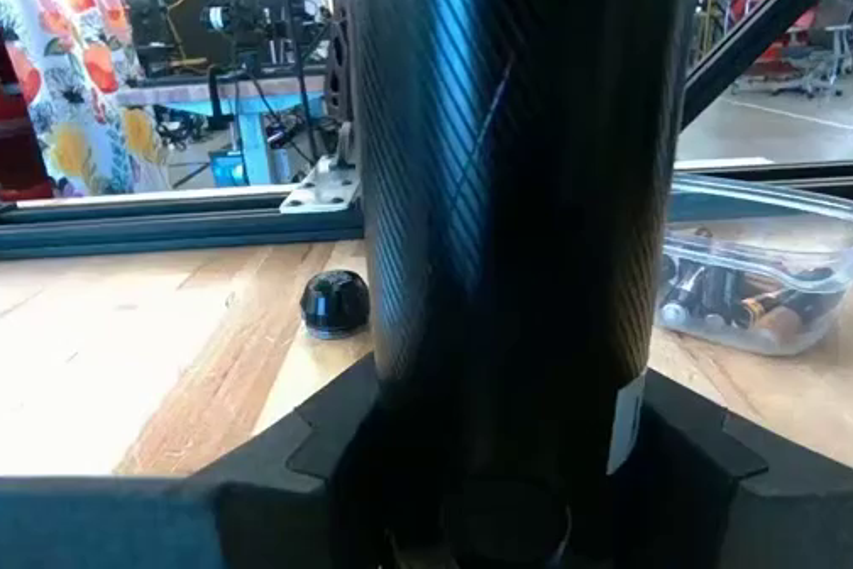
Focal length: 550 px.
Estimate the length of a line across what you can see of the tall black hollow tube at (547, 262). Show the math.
Real size ~ 3.3 cm
Edges: (369, 262), (655, 262)
Size in the image = 655 - 369 = 286 px
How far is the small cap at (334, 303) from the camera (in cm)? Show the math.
Real size ~ 3.3 cm
Edges: (334, 271), (334, 337)
Size in the image = 337 - 271 = 66 px
Distance from the camera = focal length * real size / size in the image = 550 * 3.3 / 66 = 27.5 cm
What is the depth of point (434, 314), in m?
0.06
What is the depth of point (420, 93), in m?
0.05
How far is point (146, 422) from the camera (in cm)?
21.3
